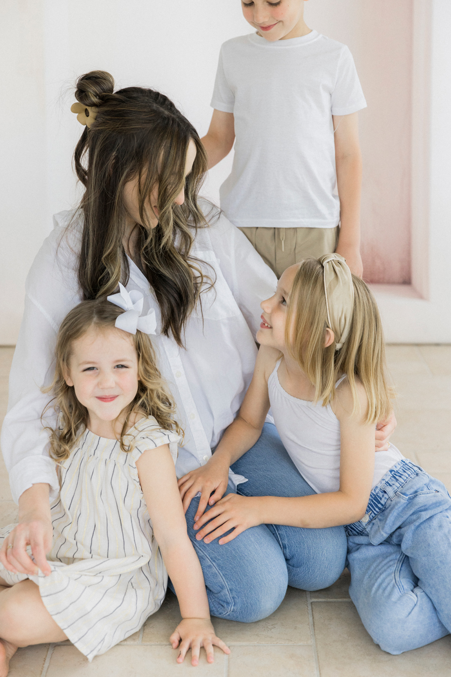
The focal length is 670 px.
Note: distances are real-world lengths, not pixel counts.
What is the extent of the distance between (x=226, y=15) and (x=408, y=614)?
2854mm

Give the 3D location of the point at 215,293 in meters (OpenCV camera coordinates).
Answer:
(-0.03, -0.11, 1.67)

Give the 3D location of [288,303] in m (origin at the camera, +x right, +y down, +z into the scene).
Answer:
(0.14, -0.08, 1.50)

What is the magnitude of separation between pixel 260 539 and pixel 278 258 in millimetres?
843

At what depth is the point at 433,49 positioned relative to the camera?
10.1 feet

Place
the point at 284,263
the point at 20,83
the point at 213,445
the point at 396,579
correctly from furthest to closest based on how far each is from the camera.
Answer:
the point at 20,83, the point at 284,263, the point at 213,445, the point at 396,579

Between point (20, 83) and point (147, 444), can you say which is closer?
point (147, 444)

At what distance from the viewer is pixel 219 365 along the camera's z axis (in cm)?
165

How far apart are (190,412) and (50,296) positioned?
421 mm

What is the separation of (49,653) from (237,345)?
2.67 feet

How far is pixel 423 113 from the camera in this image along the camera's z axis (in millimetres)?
3232

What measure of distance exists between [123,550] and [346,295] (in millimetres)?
737

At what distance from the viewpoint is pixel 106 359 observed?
1.44 metres

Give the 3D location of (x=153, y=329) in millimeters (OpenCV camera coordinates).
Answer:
(-159, -20, 1475)

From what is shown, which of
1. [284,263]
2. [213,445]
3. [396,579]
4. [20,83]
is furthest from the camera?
[20,83]

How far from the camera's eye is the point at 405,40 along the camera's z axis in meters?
3.25

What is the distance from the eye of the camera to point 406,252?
353cm

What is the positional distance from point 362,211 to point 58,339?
241 centimetres

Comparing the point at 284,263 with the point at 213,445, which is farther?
the point at 284,263

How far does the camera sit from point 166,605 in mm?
1541

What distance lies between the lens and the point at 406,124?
131 inches

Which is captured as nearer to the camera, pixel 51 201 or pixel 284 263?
pixel 284 263

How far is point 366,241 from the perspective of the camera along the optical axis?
353 cm
